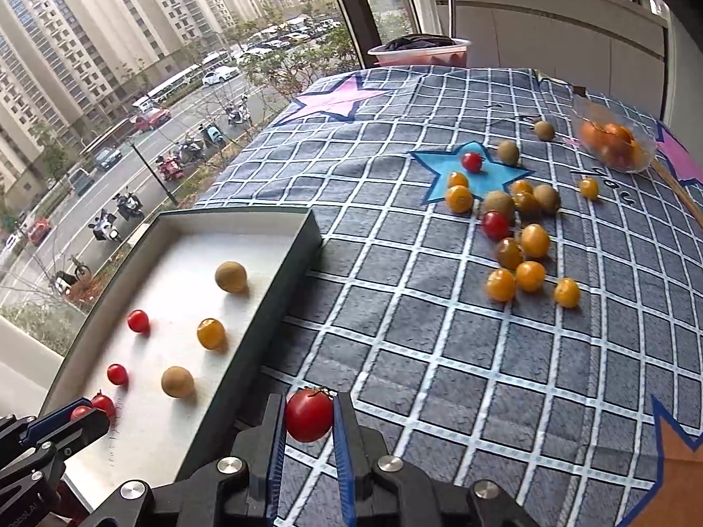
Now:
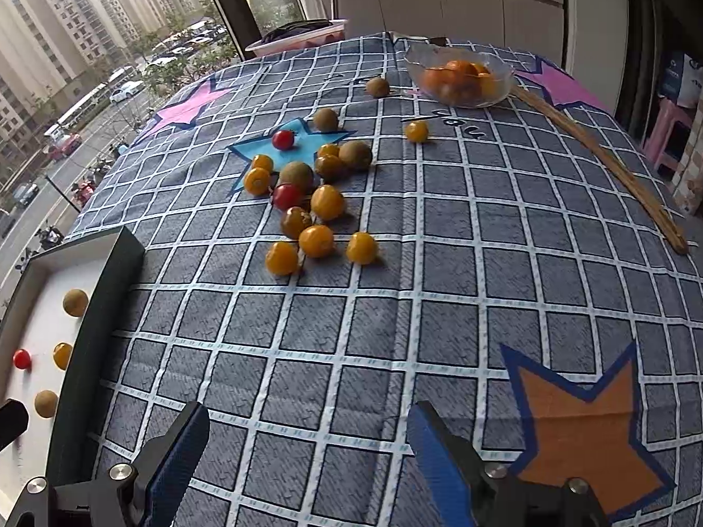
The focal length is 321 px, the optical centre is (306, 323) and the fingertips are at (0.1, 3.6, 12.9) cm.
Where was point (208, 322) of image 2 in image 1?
[422, 332]
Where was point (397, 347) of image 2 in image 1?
[590, 386]
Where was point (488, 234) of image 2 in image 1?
[645, 300]
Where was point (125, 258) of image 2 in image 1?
[309, 241]
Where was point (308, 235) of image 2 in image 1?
[526, 269]
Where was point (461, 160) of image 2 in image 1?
[622, 225]
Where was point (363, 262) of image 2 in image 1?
[567, 305]
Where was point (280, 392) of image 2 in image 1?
[500, 414]
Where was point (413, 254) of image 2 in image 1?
[599, 307]
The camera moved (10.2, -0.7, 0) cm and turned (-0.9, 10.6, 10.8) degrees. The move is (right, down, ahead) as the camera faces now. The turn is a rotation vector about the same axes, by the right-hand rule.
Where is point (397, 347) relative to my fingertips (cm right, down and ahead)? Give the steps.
Match in image 1: (590, 386)
Lens distortion: too large to triangulate
Estimated depth ≈ 16.5 cm
Right of the camera = (x - centre x) × depth / focal length = (397 - 306) × 16.5 / 321 = 4.7 cm
Down from the camera = (y - centre y) × depth / focal length = (347 - 323) × 16.5 / 321 = 1.2 cm
Offset = (right, down, depth) - fingertips = (4.7, 1.2, 16.5) - (0.1, 3.6, 12.9) = (4.6, -2.4, 3.6) cm
Between the fingers? no
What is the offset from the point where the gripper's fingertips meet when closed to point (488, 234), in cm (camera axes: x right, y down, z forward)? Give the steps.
Match in image 1: (645, 300)
Lens distortion: too large to triangulate
Estimated depth ≈ 18.1 cm
Right of the camera ≈ 11.9 cm
Down from the camera ≈ -5.8 cm
Offset = (right, down, depth) - fingertips = (11.9, -5.8, 18.1) - (0.1, 3.6, 12.9) = (11.8, -9.4, 5.2) cm
Between the fingers? no
